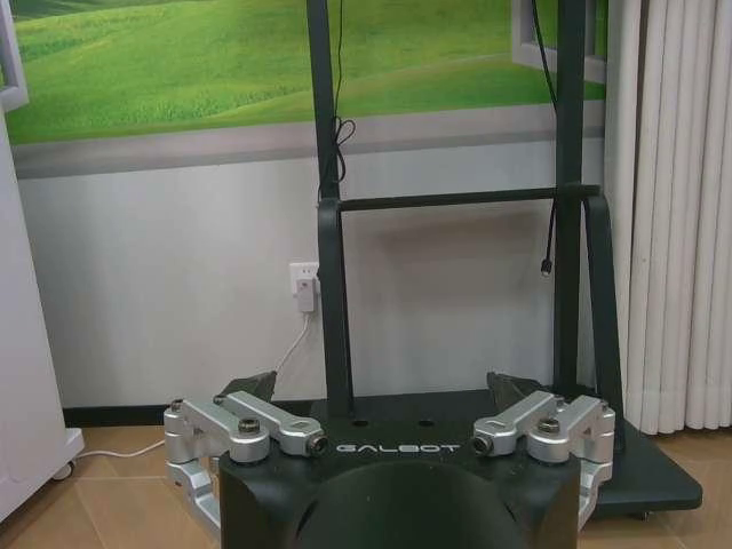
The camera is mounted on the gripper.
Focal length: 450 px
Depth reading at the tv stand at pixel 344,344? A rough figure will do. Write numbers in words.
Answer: Eighty-six centimetres.
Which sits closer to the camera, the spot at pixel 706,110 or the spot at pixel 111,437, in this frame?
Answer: The spot at pixel 706,110.
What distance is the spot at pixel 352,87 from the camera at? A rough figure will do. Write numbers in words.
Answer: One hundred five centimetres.
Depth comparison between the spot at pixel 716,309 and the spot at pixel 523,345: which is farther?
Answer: The spot at pixel 523,345.
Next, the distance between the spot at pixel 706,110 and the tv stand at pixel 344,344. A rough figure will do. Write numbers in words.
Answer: Eighty-six centimetres.
